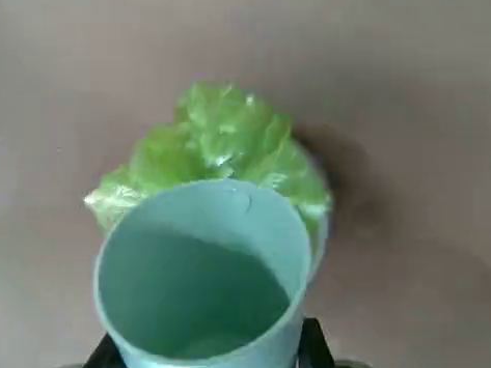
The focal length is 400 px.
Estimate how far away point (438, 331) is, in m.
0.230
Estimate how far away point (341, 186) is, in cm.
25.0
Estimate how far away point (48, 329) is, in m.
0.439
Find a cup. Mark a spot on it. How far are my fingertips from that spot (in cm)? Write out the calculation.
Where the fingertips would meet: pixel (219, 331), depth ~ 15.6 cm
Cup: pixel (201, 274), depth ~ 16.7 cm
Forward = object depth - fingertip depth = 16.7 - 15.6 = 1.1 cm
Right of the fingertips ~ -0.8 cm
Down from the fingertips ~ -2.0 cm
Total distance = sqrt(forward**2 + right**2 + down**2) = sqrt(1.1**2 + (-0.8)**2 + (-2.0)**2) = 2.4 cm
